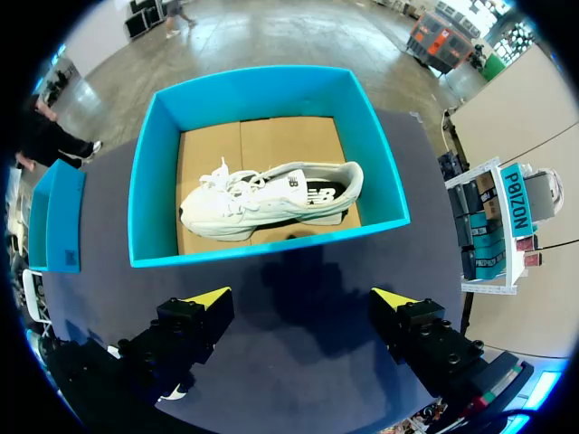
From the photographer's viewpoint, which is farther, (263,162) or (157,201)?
(263,162)

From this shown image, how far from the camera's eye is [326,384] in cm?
29.5

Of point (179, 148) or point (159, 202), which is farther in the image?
point (179, 148)

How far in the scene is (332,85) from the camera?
29.8 centimetres

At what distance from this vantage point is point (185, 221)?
257 mm

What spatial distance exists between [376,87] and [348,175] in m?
1.972

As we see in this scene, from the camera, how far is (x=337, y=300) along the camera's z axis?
0.333m

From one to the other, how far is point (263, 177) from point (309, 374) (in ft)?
1.249

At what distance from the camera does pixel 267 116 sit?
1.181ft

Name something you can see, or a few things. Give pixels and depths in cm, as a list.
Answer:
- box (263, 249): 19.3 cm

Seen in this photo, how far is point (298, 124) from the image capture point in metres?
0.377

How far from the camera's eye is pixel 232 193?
0.806 ft

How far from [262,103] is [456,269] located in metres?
0.633

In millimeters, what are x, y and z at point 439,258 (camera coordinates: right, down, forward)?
(346, 91, 385)

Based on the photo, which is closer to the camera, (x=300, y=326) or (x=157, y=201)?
(x=157, y=201)

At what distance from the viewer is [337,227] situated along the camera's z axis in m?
0.354

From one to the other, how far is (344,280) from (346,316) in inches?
2.91

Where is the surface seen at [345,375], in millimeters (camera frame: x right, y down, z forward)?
(92, 330, 304)
